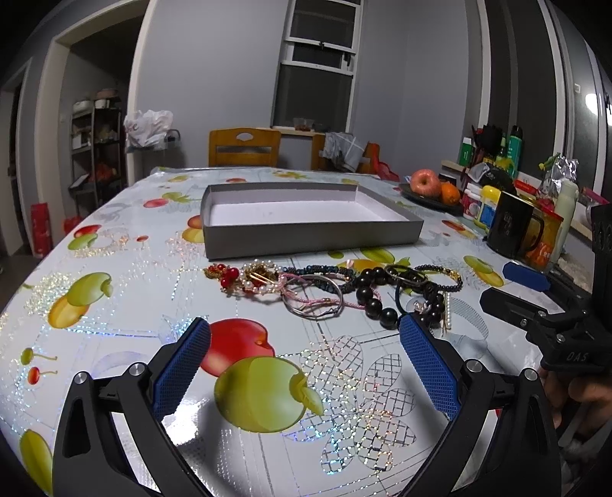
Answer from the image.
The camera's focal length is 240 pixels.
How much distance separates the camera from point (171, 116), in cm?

99 centimetres

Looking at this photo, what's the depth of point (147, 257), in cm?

22 centimetres

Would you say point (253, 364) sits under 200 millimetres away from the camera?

yes

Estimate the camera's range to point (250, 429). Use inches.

4 inches

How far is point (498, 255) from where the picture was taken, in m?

0.34 metres

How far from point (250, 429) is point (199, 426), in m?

0.03 metres

